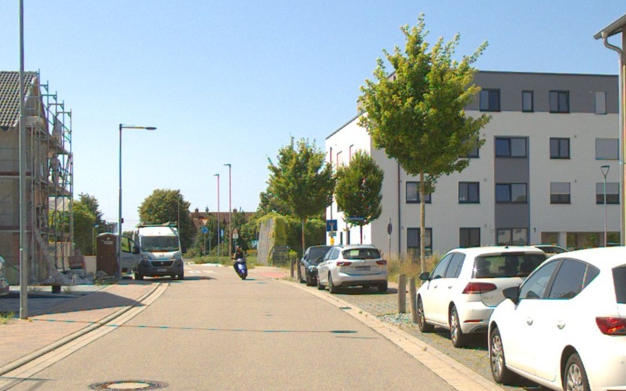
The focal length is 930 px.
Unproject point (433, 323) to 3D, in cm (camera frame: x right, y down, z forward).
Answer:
(206, 208, 1583)

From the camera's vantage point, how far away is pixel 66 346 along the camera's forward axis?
553 inches

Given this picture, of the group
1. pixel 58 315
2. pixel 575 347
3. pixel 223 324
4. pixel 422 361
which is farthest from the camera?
pixel 58 315

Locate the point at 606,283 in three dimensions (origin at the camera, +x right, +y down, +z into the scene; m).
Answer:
(2.42, 0.69, 7.62)

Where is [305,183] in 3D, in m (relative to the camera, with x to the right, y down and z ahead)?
(-0.31, -0.50, 41.90)

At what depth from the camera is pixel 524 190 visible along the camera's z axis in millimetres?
61343

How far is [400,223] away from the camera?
59.8 m

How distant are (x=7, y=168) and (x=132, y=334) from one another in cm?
2392

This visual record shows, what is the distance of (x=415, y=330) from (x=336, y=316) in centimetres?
400

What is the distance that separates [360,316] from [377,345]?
613 centimetres

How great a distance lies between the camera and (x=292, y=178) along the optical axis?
42.0 metres

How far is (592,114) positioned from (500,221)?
9449 mm

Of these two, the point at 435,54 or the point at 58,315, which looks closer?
the point at 435,54

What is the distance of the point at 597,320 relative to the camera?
7455 mm

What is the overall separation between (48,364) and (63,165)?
35199mm

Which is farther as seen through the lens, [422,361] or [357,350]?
[357,350]

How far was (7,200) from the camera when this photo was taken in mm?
37670

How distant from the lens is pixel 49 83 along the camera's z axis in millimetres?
40572

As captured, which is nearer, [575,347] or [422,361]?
[575,347]

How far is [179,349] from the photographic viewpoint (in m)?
13.7

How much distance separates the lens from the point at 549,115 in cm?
6185

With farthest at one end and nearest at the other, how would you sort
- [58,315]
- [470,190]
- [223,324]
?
[470,190] > [58,315] > [223,324]

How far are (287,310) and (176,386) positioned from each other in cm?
1256
